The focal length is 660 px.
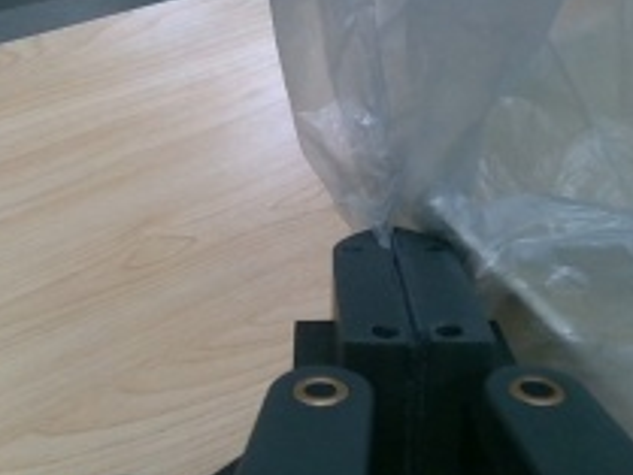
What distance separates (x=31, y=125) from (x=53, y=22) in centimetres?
129.0

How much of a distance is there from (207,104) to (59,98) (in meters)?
0.076

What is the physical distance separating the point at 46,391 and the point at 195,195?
0.108 metres

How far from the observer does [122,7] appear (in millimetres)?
1517

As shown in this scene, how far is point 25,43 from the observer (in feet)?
1.216

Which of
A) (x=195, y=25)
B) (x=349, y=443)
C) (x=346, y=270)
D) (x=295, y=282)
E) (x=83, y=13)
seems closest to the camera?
(x=349, y=443)

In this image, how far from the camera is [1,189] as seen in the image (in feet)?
0.958

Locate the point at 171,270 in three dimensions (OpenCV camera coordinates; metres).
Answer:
(-0.059, 0.014, 0.268)

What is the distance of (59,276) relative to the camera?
0.261 meters

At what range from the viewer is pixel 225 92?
35.2 centimetres

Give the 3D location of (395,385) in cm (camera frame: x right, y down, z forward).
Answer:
(1.0, 1.8, 8.1)

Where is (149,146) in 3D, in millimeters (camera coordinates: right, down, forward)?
(-80, -44, 318)

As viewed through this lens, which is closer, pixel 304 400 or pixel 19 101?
pixel 304 400

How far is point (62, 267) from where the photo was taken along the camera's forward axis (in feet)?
0.868

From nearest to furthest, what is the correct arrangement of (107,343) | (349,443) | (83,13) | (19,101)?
1. (349,443)
2. (107,343)
3. (19,101)
4. (83,13)

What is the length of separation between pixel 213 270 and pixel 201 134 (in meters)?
0.088

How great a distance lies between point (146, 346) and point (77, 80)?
0.177 m

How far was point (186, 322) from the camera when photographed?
0.251 metres

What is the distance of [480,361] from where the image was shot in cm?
8.1

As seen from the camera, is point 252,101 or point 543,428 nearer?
point 543,428

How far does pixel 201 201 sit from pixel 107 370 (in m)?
0.091

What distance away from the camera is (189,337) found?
0.247 m

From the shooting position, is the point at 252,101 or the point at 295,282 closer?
the point at 295,282
